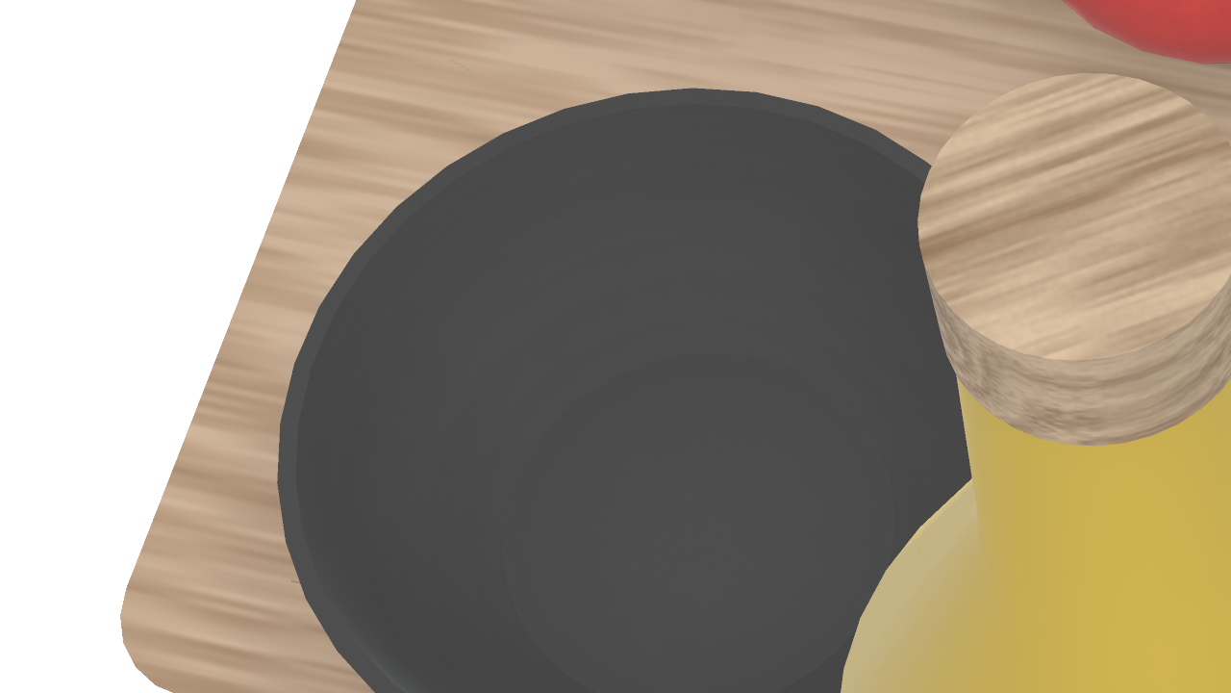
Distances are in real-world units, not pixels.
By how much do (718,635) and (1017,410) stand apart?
0.313 m

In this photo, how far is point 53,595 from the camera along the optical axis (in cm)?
162.7

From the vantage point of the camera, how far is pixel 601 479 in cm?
73.9

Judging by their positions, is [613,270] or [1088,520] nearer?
[1088,520]

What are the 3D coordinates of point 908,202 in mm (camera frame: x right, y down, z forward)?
(47, -23, 717)

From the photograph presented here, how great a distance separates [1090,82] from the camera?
16.20 inches

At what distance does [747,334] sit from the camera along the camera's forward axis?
0.743 m

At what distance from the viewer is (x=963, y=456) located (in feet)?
2.348

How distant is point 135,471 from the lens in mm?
1646

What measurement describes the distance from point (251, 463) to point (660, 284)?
0.077 metres

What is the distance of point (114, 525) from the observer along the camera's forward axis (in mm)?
1636

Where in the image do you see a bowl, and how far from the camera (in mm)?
(625,406), 744 mm

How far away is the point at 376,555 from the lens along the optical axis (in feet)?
2.356

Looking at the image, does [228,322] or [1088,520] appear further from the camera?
[228,322]

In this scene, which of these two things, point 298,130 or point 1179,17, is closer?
point 1179,17

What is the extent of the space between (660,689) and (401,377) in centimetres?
6.7

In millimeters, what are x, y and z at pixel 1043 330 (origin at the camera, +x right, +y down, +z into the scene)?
(38, -1, 400)
